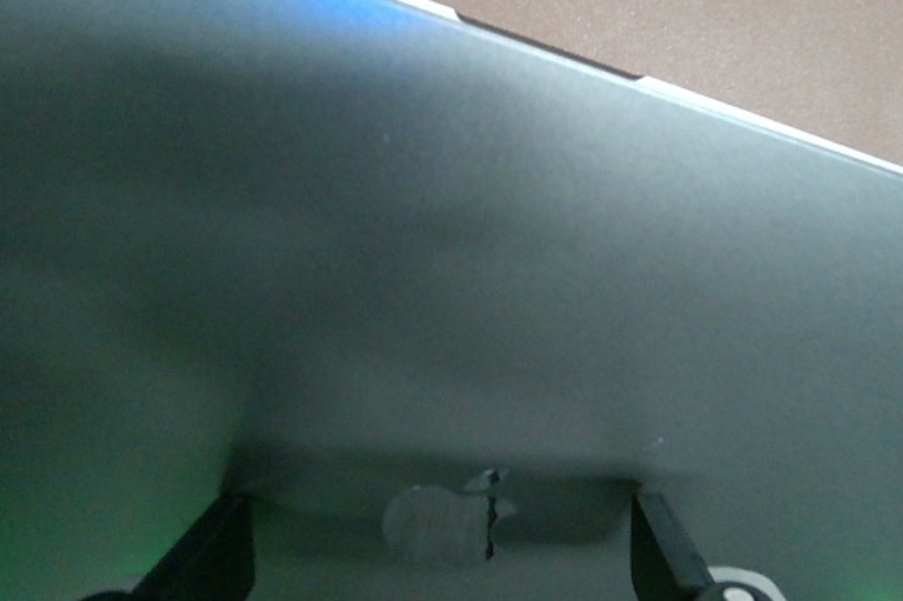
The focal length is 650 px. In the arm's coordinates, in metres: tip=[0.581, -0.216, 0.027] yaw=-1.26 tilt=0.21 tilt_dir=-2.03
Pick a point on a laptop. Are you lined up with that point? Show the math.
Laptop: pixel (480, 292)
Where the gripper would land: (444, 509)
Gap right in the image ~ 0.008 m
Gap up in the image ~ 0.063 m
Image right, in the arm's axes = (cos(yaw), sin(yaw)) = (cos(-1.26), sin(-1.26)) = (0.306, -0.952)
Image up, in the arm's axes = (-sin(yaw), cos(yaw)) = (0.952, 0.306)
Move = gap right * image right + gap up * image up = 0.008 * (0.306, -0.952) + 0.063 * (0.952, 0.306) = (0.062, 0.012) m
New position = tip + move = (0.581, -0.216) + (0.062, 0.012) = (0.643, -0.204) m
Distance to move = sqrt(0.062**2 + 0.012**2) = 0.063 m
Lined up (within 0.02 m)? 0.063 >= 0.02, so no
